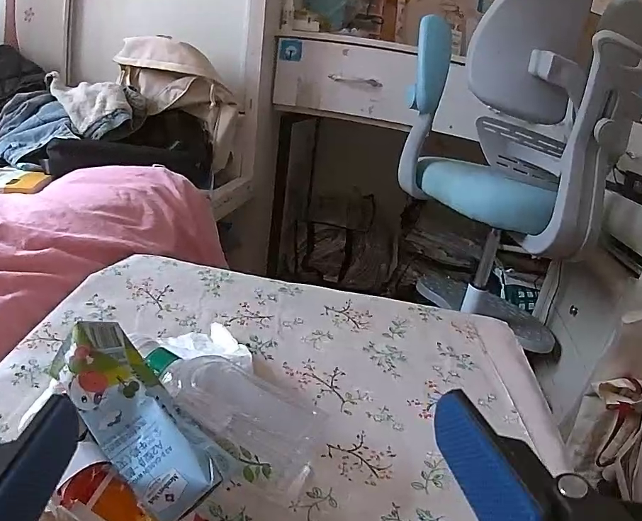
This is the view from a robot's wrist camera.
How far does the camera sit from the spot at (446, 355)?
44 cm
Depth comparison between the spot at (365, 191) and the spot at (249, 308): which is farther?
The spot at (365, 191)
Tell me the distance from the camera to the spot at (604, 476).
74 cm
